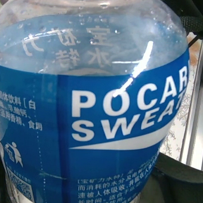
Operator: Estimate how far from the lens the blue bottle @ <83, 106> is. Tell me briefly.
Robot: 6.1 cm from the camera.
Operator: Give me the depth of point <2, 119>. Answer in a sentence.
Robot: It's roughly 7.0 cm from the lens.
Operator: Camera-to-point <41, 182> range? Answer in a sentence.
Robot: The depth is 7.8 cm.
